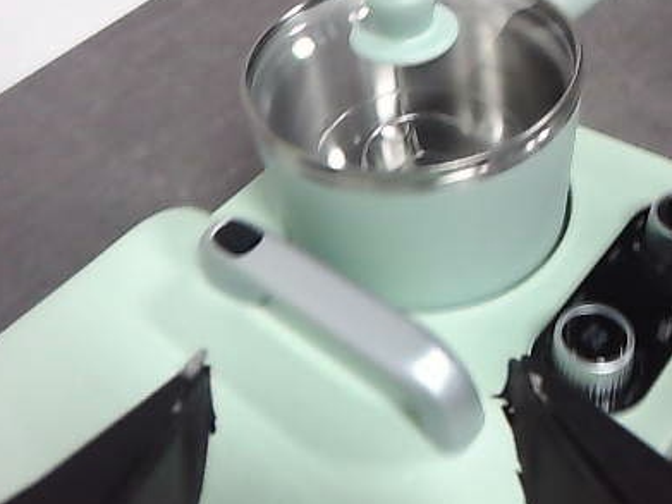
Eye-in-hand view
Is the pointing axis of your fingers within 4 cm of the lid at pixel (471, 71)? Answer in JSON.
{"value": false}
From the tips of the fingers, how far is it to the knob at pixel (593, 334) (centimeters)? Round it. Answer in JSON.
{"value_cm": 23}
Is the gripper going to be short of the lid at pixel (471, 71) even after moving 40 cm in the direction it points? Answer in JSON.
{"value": false}
